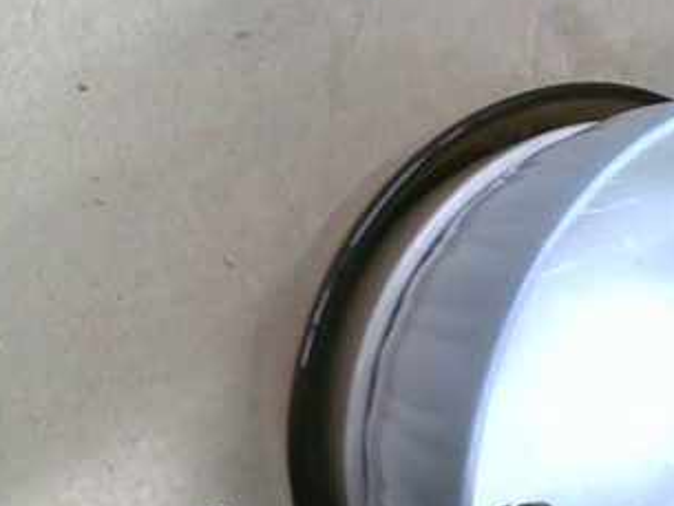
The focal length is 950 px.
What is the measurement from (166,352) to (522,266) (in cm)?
10.8

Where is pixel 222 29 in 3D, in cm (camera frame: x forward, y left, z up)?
(22.1, 2.5, 4.9)

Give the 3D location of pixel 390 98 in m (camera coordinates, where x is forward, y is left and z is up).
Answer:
(0.236, -0.014, 0.037)

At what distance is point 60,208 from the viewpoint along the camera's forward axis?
0.209 m

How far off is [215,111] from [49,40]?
36 millimetres

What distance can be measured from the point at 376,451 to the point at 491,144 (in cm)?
6.1

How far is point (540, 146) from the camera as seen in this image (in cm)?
16.7

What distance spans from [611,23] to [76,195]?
148 mm

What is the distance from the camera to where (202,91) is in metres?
0.219

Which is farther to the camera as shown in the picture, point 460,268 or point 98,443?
point 98,443

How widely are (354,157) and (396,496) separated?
0.110 m

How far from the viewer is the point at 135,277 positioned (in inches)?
8.46

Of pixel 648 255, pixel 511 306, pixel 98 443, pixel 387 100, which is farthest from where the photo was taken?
pixel 387 100

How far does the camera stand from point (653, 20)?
0.265 metres

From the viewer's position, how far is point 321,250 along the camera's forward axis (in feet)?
0.757

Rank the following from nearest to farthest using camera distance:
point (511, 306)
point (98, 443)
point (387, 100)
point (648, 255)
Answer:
point (511, 306)
point (648, 255)
point (98, 443)
point (387, 100)

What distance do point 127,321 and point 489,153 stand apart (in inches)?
3.58

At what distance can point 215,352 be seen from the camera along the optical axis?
0.222m

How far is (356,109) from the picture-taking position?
233mm

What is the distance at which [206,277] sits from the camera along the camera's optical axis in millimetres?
221

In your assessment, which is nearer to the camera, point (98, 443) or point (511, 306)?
point (511, 306)

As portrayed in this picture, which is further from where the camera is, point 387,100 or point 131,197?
point 387,100

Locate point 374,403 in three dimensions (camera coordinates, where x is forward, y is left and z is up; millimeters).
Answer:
(150, -6, -24)
